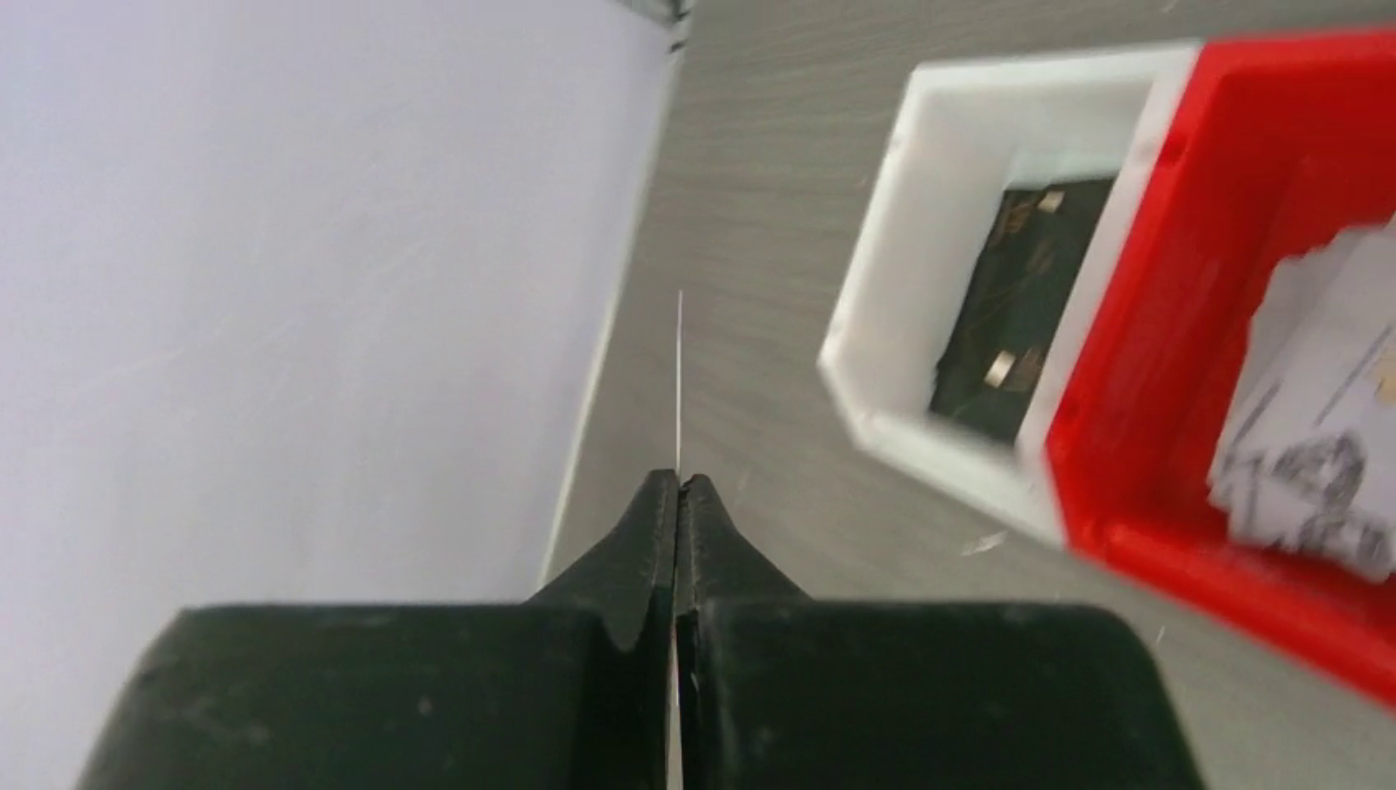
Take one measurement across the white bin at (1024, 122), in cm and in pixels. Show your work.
Physical size ~ 18.5 cm
Opposite edges: (931, 483), (1049, 58)
Size in the image = sqrt((1049 - 931)**2 + (483 - 58)**2) = 441 px
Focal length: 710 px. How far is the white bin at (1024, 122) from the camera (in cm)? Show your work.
Distance from the camera = focal length * physical size / size in the image = 710 * 18.5 / 441 = 29.8 cm
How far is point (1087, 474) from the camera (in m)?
0.26
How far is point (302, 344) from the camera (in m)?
0.62
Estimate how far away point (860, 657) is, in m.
0.03
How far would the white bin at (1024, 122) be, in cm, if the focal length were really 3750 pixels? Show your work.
Distance from the camera = focal length * physical size / size in the image = 3750 * 18.5 / 441 = 157.3 cm
